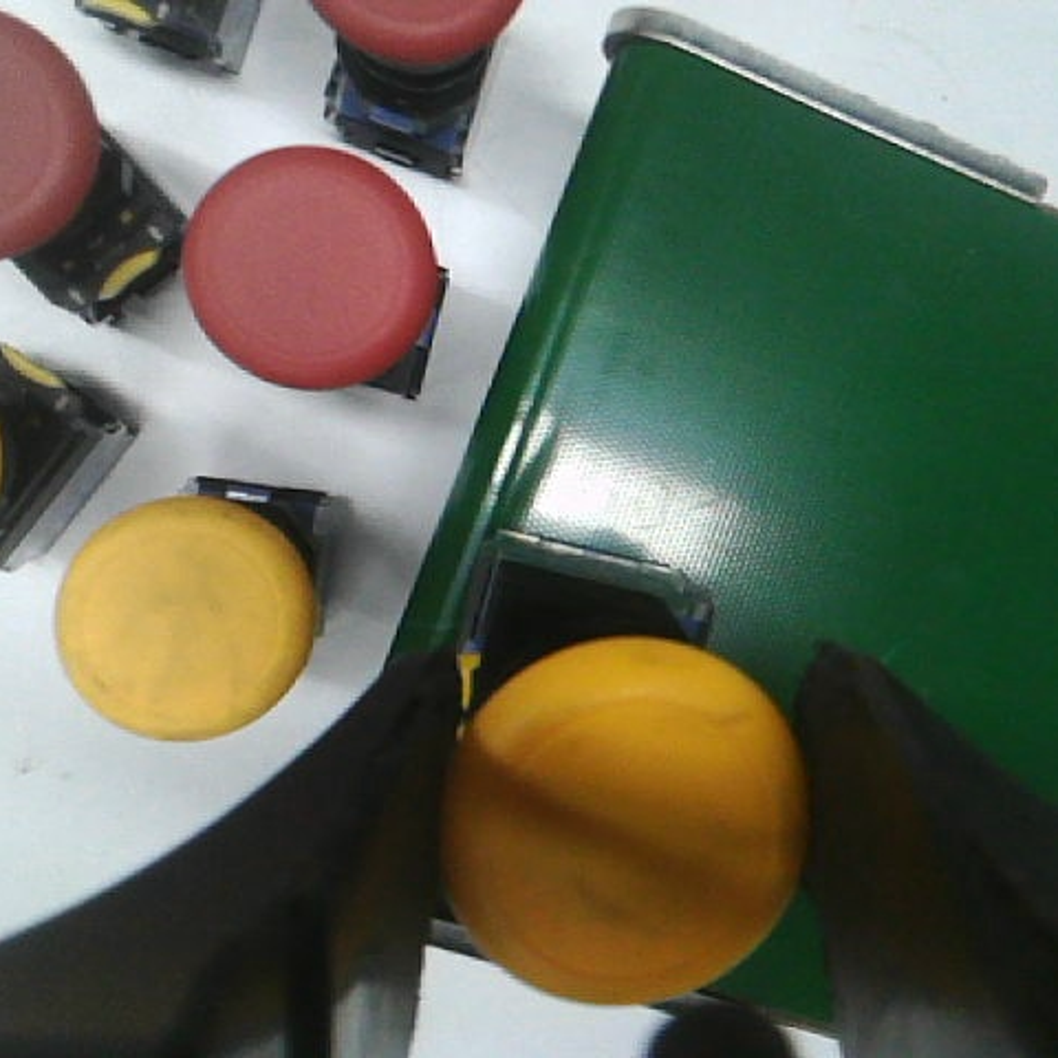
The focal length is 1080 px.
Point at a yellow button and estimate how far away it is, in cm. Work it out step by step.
Position in the image: (186, 605)
Opposite edges: (132, 510), (239, 725)
Size in the image = √((239 − 132)² + (725 − 510)²) = 240 px
Physical size ≈ 3.7 cm
Distance = focal length × physical size / size in the image = 1080 × 3.7 / 240 = 16.6 cm
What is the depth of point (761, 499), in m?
0.188
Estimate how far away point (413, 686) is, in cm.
11.3
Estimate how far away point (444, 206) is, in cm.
24.3
